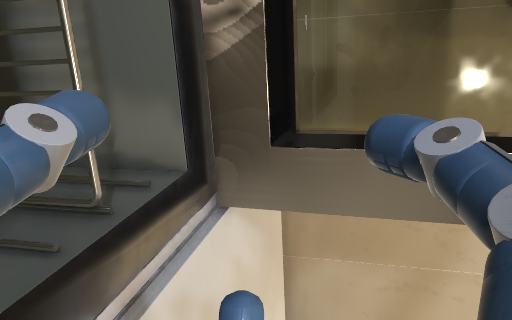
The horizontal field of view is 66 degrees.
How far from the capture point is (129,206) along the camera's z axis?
1.249 feet

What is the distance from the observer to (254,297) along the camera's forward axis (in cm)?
15.6

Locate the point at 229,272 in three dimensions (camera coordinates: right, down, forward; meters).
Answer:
(-0.038, 0.163, 0.566)

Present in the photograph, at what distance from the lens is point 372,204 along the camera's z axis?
48.4cm

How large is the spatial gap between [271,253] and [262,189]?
1.126 ft

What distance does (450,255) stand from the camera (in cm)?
92.3

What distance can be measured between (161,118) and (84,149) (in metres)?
0.366

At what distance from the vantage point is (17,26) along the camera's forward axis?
1.575 feet

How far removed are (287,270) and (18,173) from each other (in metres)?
1.023

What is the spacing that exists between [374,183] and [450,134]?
39.2cm

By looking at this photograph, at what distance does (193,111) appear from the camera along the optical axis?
484 mm

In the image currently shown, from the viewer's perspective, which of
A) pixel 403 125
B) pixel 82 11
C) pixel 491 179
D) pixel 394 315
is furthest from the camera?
pixel 394 315

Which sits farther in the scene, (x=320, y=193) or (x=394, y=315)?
(x=394, y=315)

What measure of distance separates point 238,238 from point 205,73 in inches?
9.99

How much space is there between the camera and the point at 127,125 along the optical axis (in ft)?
1.576

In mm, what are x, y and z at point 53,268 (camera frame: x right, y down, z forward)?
(-144, 77, 279)

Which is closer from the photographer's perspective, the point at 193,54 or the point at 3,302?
the point at 3,302

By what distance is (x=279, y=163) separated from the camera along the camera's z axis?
1.657ft

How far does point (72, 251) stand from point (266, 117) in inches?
10.84

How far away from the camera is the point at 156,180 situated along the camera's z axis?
0.451 meters

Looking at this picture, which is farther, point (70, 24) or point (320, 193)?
point (320, 193)

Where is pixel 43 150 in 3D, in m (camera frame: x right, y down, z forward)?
(-0.048, -0.002, 0.089)

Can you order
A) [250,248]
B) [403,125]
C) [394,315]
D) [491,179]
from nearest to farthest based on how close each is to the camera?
[491,179], [403,125], [250,248], [394,315]
